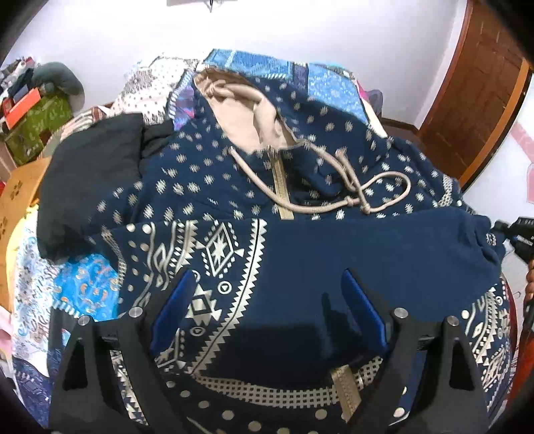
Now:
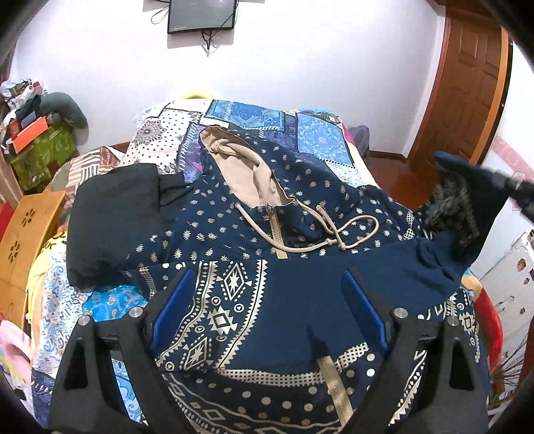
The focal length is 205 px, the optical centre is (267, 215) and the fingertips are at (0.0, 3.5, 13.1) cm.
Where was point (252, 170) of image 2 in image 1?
[252, 110]
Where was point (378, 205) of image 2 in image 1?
[408, 162]
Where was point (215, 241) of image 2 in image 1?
[197, 195]
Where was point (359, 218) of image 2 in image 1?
[387, 175]
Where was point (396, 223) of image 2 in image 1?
[429, 187]
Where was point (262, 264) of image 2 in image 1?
[259, 227]
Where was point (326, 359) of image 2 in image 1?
[343, 369]
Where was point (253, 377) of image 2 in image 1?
[239, 391]
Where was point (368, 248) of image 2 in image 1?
[398, 214]
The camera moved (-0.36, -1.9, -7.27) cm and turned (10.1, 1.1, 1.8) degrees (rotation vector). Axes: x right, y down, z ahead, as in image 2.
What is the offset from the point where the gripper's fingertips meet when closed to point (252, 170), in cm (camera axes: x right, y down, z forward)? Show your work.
Same point in image 1: (252, 110)
Lens distortion: too large to triangulate
Depth by eye ≈ 36.8 cm
Right of the camera ≈ -2.8 cm
Down from the camera ≈ -8.2 cm
Offset = (right, down, depth) − fingertips = (-2.8, -8.2, 36.8) − (0.0, 3.5, 13.1) = (-2.8, -11.7, 23.7) cm
Between the fingers? no
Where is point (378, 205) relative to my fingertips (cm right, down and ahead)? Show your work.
Same point in image 1: (408, 162)
Lens distortion: too large to triangulate
Depth by eye ≈ 30.3 cm
Right of the camera ≈ 18.4 cm
Down from the camera ≈ -1.7 cm
Offset = (right, down, depth) − fingertips = (18.4, -1.7, 30.3) − (0.0, 3.5, 13.1) = (18.4, -5.2, 17.2) cm
Between the fingers? no
